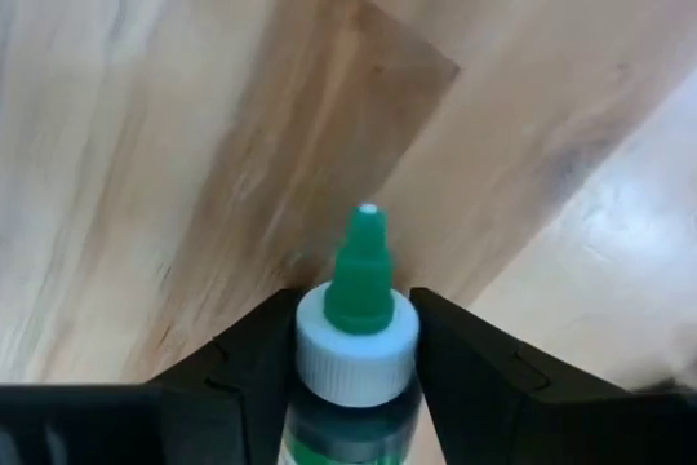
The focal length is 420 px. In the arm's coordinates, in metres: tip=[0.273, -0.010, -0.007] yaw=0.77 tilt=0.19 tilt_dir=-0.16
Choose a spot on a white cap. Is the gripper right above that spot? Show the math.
White cap: at (356, 367)
Going straight down, the gripper lands at: (356, 309)
Offset right in the picture: about -0.006 m
Offset up in the picture: about 0.006 m (measured parallel to the ground, though from here the point appears below the landing spot)
Picture right, in the arm's axes = (cos(yaw), sin(yaw)) = (cos(0.77), sin(0.77)) = (0.718, 0.696)
Picture up, in the arm's axes = (-sin(yaw), cos(yaw)) = (-0.696, 0.718)
Move = offset right * picture right + offset up * picture up = -0.006 * (0.718, 0.696) + 0.006 * (-0.696, 0.718) = (-0.008, 0.000) m
Target = tip + move = (0.273, -0.010) + (-0.008, 0.000) = (0.265, -0.010) m
Distance to move = sqrt((-0.008)^2 + 0.000^2) = 0.008 m
Lined up (within 0.02 m)? 0.008 < 0.02, so yes
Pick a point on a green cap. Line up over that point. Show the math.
Green cap: at (359, 295)
Going straight down, the gripper lands at: (356, 309)
Offset right in the picture: about -0.005 m
Offset up in the picture: about 0.018 m
Picture right, in the arm's axes = (cos(yaw), sin(yaw)) = (cos(0.77), sin(0.77)) = (0.718, 0.696)
Picture up, in the arm's axes = (-sin(yaw), cos(yaw)) = (-0.696, 0.718)
Move = offset right * picture right + offset up * picture up = -0.005 * (0.718, 0.696) + 0.018 * (-0.696, 0.718) = (-0.016, 0.009) m
Target = tip + move = (0.273, -0.010) + (-0.016, 0.009) = (0.257, -0.001) m
Distance to move = sqrt((-0.016)^2 + 0.009^2) = 0.018 m
Lined up to begin with (within 0.02 m)? 0.018 < 0.02, so yes
